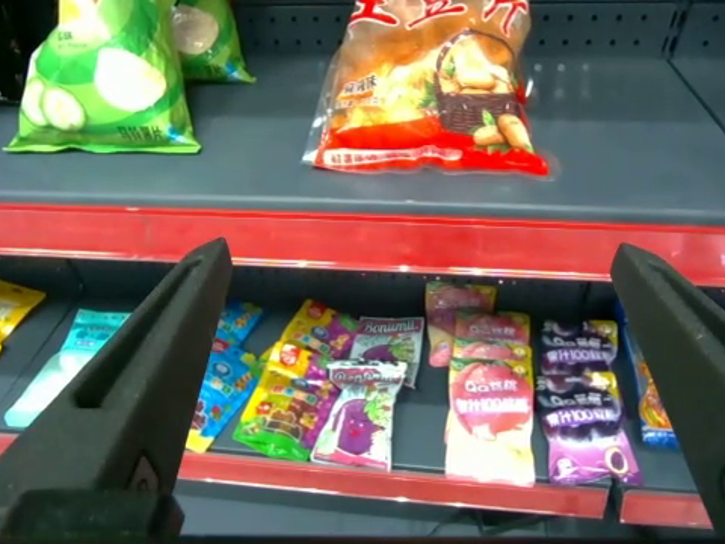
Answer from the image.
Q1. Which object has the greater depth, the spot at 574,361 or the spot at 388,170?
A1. the spot at 574,361

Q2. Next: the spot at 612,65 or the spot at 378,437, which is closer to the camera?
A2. the spot at 612,65

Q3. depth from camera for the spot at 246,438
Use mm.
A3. about 630 millimetres

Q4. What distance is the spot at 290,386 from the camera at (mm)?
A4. about 689 millimetres

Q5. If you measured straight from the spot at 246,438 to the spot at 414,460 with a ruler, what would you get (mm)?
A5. about 213 millimetres

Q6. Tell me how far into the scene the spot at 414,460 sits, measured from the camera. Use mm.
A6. about 617 millimetres

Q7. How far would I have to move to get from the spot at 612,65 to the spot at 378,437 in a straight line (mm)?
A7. about 498 millimetres

